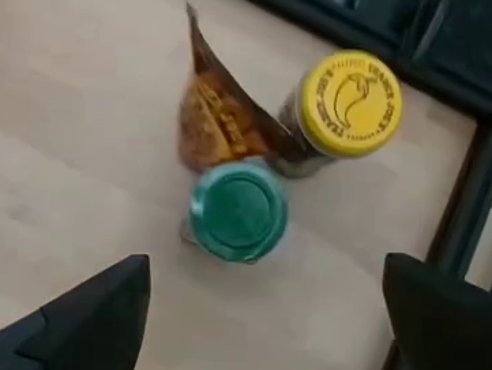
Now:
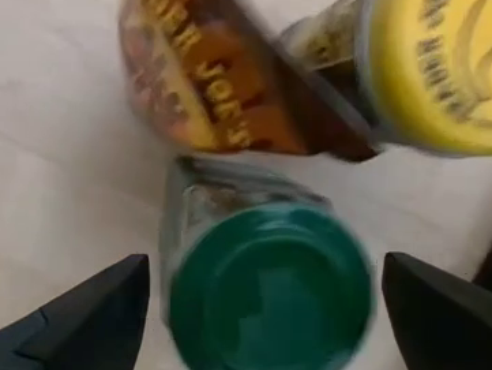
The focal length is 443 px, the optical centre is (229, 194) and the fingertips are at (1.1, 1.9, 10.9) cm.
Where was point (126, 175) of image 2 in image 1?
[169, 198]
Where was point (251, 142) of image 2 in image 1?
[246, 150]
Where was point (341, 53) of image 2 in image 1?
[291, 115]
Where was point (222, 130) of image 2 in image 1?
[233, 146]
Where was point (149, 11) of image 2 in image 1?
[199, 94]
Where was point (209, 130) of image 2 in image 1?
[227, 147]
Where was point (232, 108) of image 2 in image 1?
[237, 134]
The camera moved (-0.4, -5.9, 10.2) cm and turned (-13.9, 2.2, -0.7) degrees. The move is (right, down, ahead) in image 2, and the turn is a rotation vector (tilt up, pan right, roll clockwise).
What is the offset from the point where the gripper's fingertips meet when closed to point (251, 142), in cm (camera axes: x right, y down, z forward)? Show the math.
In image 1: (246, 150)
Lens distortion: small
Without the rotation = (246, 150) rotated by (13.9, -2.2, 0.7) degrees = (231, 37)
Shift in y = 37 - 142 = -105 px
Pixels from centre = 37 - 194 = -157 px
Depth = (focal length × move down - pixels from centre × move ahead) / shift = (443 × (-5.9) - (-157) × 10.2) / (-105) = (-2613.7 - (-1601.4)) / (-105) = -1012.3 / (-105) = 9.6 cm
Right of the camera = (x - centre x) × depth / focal length = (251 - 229) × 9.6 / 443 = 0.5 cm
Down from the camera = (y - centre y) × depth / focal length = (142 - 194) × 9.6 / 443 = -1.1 cm
From the fingertips = (right, down, depth) - fingertips = (0.5, -1.1, 9.6) - (1.1, 1.9, 10.9) = (-0.6, -3.0, -1.3) cm
Between the fingers? no
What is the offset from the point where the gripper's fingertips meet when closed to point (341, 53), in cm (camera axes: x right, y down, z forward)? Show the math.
In image 1: (291, 115)
Lens distortion: small
Without the rotation = (291, 115) rotated by (13.9, -2.2, 0.7) degrees = (279, -2)
Shift in x = 279 - 341 = -62 px
Pixels from centre = 279 - 229 = 50 px
Depth = (focal length × move right - pixels from centre × move ahead) / shift = (443 × (-0.4) - 50 × 10.2) / (-62) = (-177.2 - 510) / (-62) = -687.2 / (-62) = 11.1 cm
Right of the camera = (x - centre x) × depth / focal length = (341 - 229) × 11.1 / 443 = 2.8 cm
Down from the camera = (y - centre y) × depth / focal length = (53 - 194) × 11.1 / 443 = -3.5 cm
From the fingertips = (right, down, depth) - fingertips = (2.8, -3.5, 11.1) - (1.1, 1.9, 10.9) = (1.7, -5.4, 0.2) cm
Between the fingers? no
